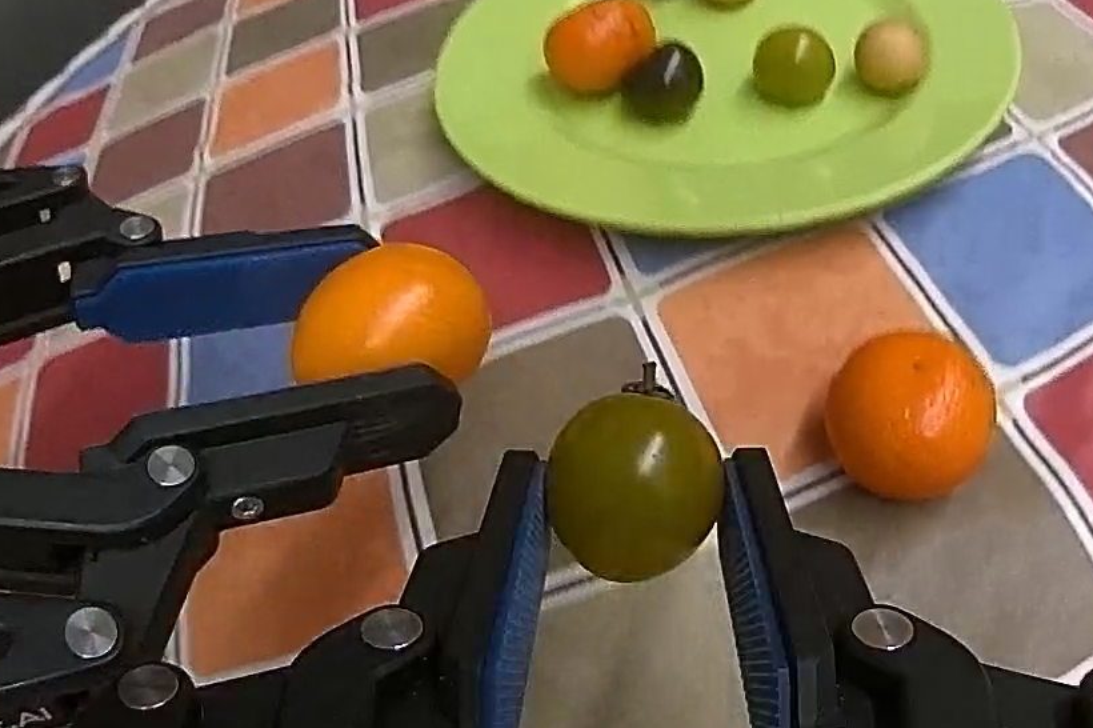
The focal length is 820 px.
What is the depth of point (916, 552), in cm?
17.3
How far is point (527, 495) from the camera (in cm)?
10.6
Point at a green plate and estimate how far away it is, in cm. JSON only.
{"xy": [943, 122], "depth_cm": 24.8}
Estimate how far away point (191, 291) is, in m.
0.133
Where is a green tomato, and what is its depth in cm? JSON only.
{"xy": [636, 488], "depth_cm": 10.6}
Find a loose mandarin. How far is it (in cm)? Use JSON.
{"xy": [912, 415], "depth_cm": 16.6}
